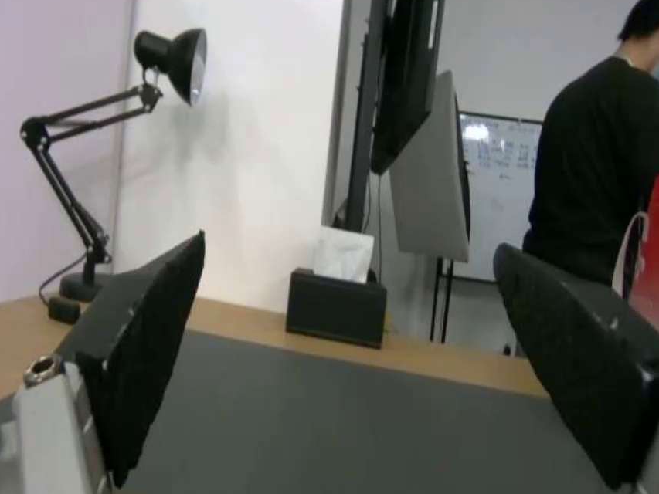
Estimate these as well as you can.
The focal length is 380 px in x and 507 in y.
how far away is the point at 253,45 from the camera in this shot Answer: about 931 mm
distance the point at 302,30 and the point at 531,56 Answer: about 2663 mm
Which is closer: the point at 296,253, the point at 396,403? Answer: the point at 396,403
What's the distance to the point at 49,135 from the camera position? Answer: about 766 mm
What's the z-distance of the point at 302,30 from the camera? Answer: about 923 mm
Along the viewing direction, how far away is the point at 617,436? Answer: about 84 mm
